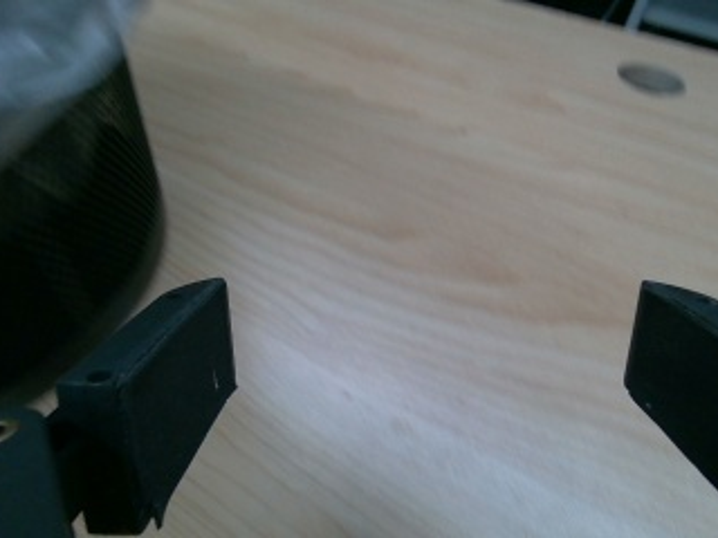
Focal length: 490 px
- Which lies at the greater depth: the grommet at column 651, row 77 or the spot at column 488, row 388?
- the grommet at column 651, row 77
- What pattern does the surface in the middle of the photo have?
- Wood grain
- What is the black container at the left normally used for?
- Holding trash
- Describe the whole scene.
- A light wooden surface fills most of the view, with the two dark jaws of a gripper at the lower left and right edges. A black mesh container with something pale and translucent over its top stands at the left. A small round grey disc or hole cover is set in the surface near the upper right.
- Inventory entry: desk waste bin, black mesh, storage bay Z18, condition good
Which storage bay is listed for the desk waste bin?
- Z18
